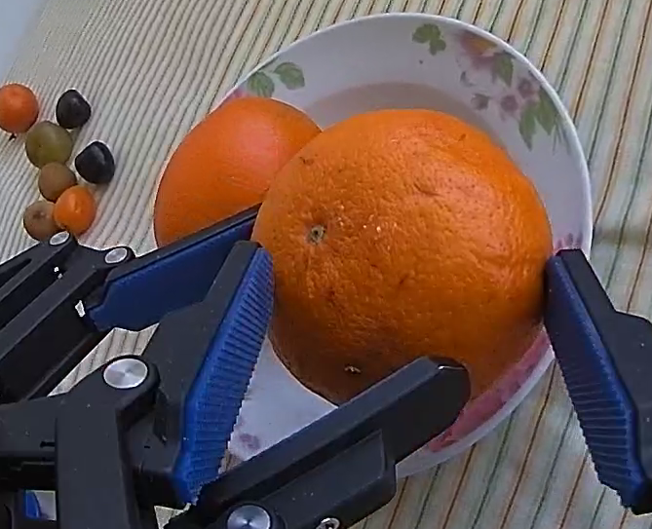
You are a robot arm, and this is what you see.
What's the camera depth reading for pixel (19, 87)? A rough figure will do. Tell me briefly.
Answer:
Pixel (19, 87) lies at roughly 401 millimeters from the camera.
Based on this photo, what's the distance between pixel (75, 170) and pixel (19, 87)? A rough figure will do. Tell me briefly.
Answer:
The actual distance between pixel (75, 170) and pixel (19, 87) is close to 124 millimeters.
whats closer to the camera pixel (30, 419) or pixel (489, 205)
Tell me briefly.
Answer:
Of pixel (30, 419) and pixel (489, 205), the camera is closer to pixel (30, 419).
How far does the camera sit from pixel (185, 451)? A rough figure will do. Tell me briefly.
Answer:
Seen from the camera, pixel (185, 451) lies at a depth of 76 millimeters.
Between pixel (500, 359) and pixel (84, 212), what's closest to the camera? Tell me briefly.
Answer:
Between pixel (500, 359) and pixel (84, 212), the one more in the foreground is pixel (500, 359).
Less than 520 millimeters from the camera: is that where pixel (75, 170) is? (yes/no)
Answer:
Yes
